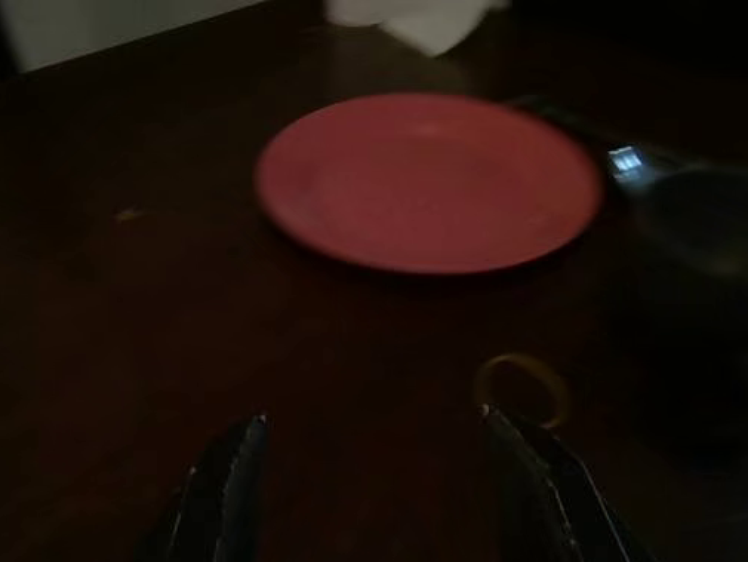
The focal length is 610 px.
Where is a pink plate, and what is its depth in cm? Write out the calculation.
Pixel: (430, 178)
Edges: (255, 184), (602, 184)
Size in pixels = 602 - 255 = 347 px
Physical size ~ 21.6 cm
Distance = focal length * physical size / size in pixels = 610 * 21.6 / 347 = 38.0 cm
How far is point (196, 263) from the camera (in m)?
0.330
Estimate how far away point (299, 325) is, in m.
0.299
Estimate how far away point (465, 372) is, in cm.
27.7
